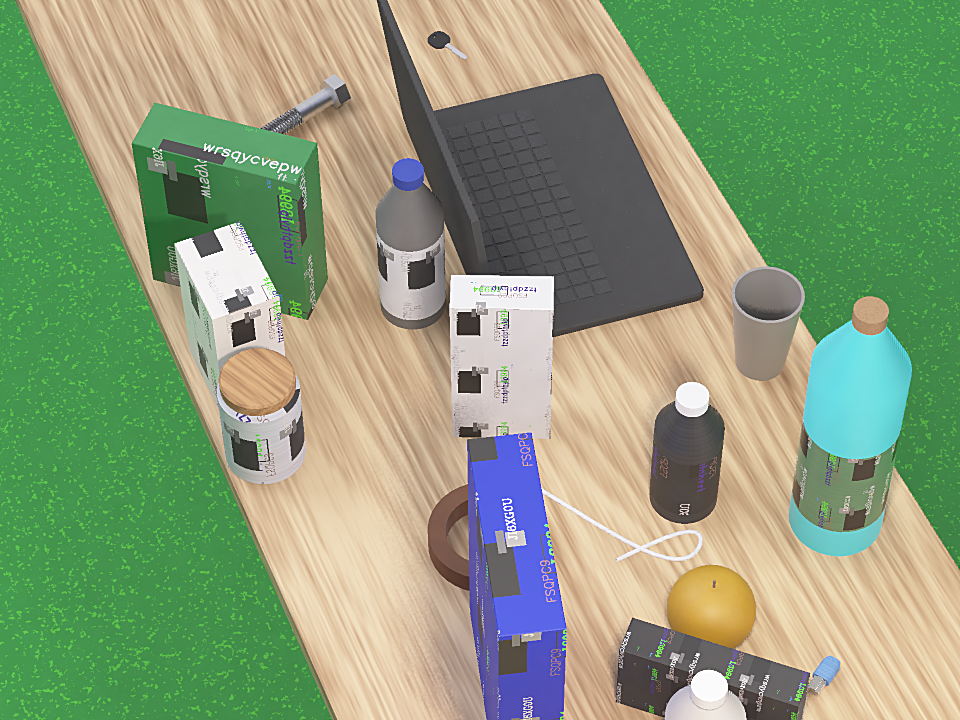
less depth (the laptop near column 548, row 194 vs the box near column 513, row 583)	box
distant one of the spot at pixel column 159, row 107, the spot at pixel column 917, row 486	spot at pixel column 917, row 486
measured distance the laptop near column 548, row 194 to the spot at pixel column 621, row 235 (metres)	0.09
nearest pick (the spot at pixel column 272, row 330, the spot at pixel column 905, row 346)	spot at pixel column 272, row 330
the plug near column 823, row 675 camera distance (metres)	2.42
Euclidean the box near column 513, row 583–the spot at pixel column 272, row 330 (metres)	0.47
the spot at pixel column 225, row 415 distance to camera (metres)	2.49
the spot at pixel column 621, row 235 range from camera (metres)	2.74
